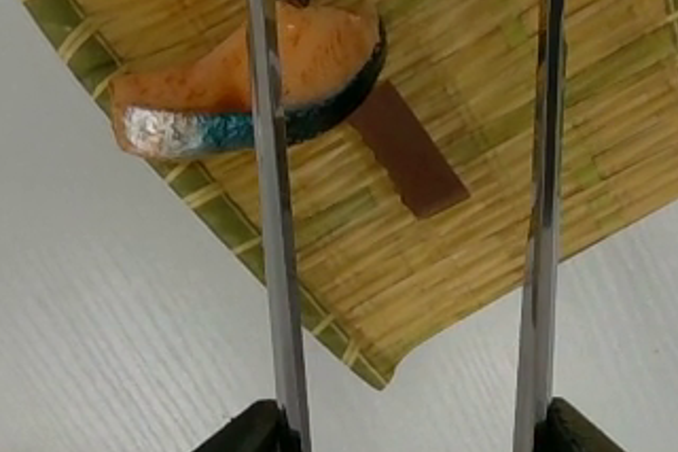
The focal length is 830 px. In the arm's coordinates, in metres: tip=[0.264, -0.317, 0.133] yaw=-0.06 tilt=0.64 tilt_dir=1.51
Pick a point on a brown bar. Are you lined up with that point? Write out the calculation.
Brown bar: at (429, 185)
Where the gripper would land if it went straight down: (415, 307)
Error right in the picture ≈ 0.004 m
Error up in the picture ≈ 0.036 m
Picture right, in the arm's axes = (cos(yaw), sin(yaw)) = (cos(-0.06), sin(-0.06)) = (0.998, -0.060)
Picture up, in the arm's axes = (-sin(yaw), cos(yaw)) = (0.060, 0.998)
Move = error right × picture right + error up × picture up = 0.004 × (0.998, -0.060) + 0.036 × (0.060, 0.998) = (0.006, 0.036) m
Goal = tip + move = (0.264, -0.317) + (0.006, 0.036) = (0.270, -0.281) m
Distance to move = √(0.006² + 0.036²) = 0.036 m
Lined up (within 0.02 m)? 0.036 ≥ 0.02, so no
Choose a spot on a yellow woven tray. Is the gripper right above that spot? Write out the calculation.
Yellow woven tray: at (664, 109)
Where the gripper would land if it went straight down: (415, 307)
Error right in the picture ≈ 0.067 m
Error up in the picture ≈ 0.055 m
Picture right, in the arm's axes = (cos(yaw), sin(yaw)) = (cos(-0.06), sin(-0.06)) = (0.998, -0.060)
Picture up, in the arm's axes = (-sin(yaw), cos(yaw)) = (0.060, 0.998)
Move = error right × picture right + error up × picture up = 0.067 × (0.998, -0.060) + 0.055 × (0.060, 0.998) = (0.070, 0.051) m
Goal = tip + move = (0.264, -0.317) + (0.070, 0.051) = (0.334, -0.266) m
Distance to move = √(0.070² + 0.051²) = 0.087 m
Lined up (within 0.02 m)? 0.087 ≥ 0.02, so no
